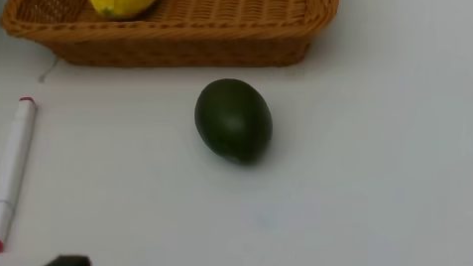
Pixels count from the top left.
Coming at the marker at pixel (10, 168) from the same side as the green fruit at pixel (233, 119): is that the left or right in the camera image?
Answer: right
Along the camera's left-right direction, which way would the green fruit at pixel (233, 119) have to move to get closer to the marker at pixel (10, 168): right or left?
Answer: left
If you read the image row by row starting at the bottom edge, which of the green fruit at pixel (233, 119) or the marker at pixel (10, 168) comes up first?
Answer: the marker
